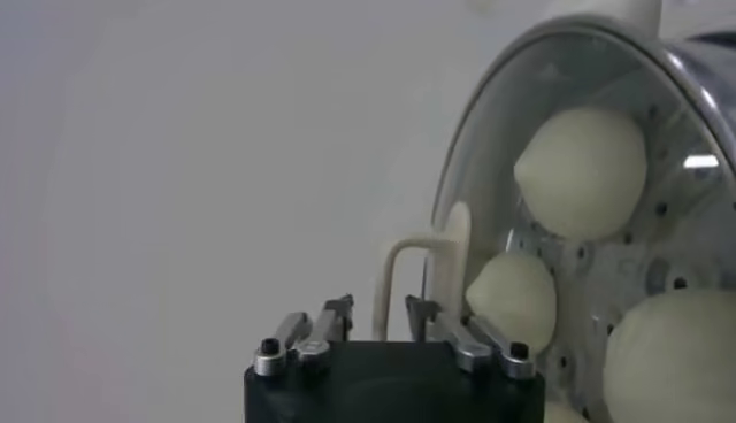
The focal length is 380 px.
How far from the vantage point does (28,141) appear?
0.448 m

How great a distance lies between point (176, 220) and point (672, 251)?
489 mm

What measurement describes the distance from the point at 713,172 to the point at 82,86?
58.8cm

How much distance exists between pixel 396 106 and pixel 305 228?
19.8 centimetres

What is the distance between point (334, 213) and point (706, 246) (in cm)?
38.4

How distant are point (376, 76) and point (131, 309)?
43.4cm

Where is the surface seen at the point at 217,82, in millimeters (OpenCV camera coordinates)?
(-189, -162, 467)

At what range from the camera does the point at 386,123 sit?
19.39 inches

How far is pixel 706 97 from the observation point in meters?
0.170

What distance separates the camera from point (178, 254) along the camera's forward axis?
0.479 m

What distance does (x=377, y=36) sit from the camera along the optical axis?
0.482m

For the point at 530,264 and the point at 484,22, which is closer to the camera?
the point at 530,264

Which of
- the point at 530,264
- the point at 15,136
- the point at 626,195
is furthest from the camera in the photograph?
the point at 15,136

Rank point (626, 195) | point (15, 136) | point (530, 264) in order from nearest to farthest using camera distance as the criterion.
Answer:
1. point (626, 195)
2. point (530, 264)
3. point (15, 136)

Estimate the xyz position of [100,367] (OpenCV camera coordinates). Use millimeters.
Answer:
(-348, 199, 484)

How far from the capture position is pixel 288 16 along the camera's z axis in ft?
1.544

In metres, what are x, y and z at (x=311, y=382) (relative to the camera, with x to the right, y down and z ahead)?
(-0.022, 0.062, 0.138)

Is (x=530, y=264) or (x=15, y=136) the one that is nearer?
(x=530, y=264)

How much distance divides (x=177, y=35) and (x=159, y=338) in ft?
1.256

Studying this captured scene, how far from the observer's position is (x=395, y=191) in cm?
50.1

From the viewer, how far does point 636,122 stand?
0.213 m

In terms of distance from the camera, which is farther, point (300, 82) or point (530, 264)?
point (300, 82)

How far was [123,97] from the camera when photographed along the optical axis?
1.497 ft
